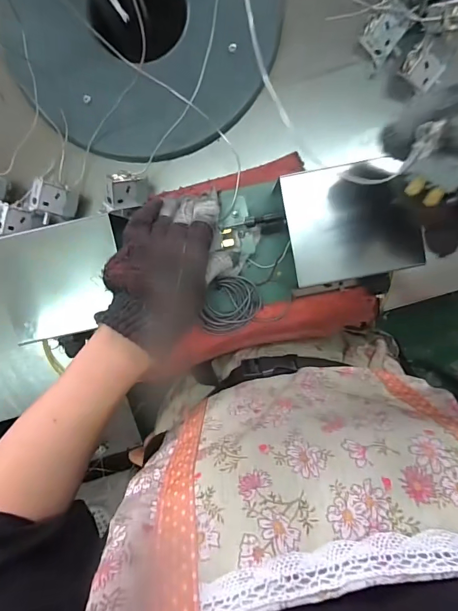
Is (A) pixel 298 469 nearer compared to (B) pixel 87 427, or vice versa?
(A) pixel 298 469

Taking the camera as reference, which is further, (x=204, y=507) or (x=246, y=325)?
(x=246, y=325)

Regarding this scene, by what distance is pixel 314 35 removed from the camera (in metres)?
0.44

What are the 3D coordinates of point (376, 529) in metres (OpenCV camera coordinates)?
(0.075, 0.114, 0.196)

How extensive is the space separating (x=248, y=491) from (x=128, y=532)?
6.9cm

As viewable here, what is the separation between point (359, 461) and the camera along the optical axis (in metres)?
0.23

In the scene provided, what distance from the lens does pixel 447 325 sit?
1283 mm

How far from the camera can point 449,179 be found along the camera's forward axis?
0.790 ft

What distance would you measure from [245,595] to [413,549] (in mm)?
85

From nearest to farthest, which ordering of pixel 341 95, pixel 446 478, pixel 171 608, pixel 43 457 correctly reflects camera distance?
pixel 171 608 < pixel 446 478 < pixel 43 457 < pixel 341 95

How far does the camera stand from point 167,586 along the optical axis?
0.612 ft

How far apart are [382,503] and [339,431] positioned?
0.05 metres

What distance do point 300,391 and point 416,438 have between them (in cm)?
9.4

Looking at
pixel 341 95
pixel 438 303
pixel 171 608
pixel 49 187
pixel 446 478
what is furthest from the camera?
pixel 438 303

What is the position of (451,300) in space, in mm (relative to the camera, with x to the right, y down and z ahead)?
(736, -16, 1277)

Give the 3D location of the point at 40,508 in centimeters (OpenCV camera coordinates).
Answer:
(-14.9, 16.0, 30.5)

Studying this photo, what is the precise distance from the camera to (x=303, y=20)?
43.7cm

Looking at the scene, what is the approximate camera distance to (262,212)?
0.45 meters

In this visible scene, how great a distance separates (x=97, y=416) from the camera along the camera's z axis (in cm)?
32.7

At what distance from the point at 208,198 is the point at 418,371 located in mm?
1271

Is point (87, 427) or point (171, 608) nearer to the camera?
point (171, 608)

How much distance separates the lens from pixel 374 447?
0.23 m
